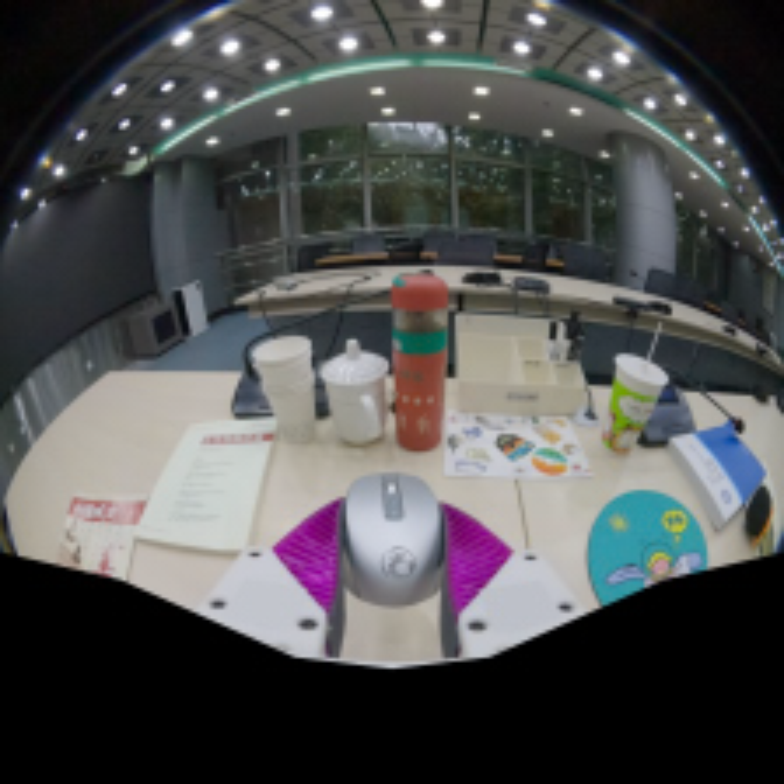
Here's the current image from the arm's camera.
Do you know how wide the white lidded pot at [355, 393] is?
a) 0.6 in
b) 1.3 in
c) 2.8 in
c
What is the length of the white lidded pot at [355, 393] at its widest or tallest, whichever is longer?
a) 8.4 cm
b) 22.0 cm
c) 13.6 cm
c
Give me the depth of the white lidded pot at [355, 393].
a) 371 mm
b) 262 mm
a
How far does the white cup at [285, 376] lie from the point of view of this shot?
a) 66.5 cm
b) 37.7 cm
b
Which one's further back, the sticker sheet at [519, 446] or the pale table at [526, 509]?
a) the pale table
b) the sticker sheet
b
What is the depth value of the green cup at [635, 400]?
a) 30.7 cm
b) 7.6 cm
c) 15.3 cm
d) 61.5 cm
a
